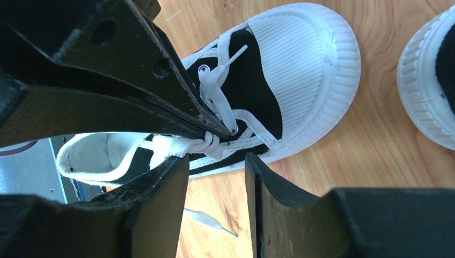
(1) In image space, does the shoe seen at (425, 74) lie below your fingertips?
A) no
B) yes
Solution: A)
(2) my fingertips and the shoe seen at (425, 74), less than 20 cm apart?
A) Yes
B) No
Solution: A)
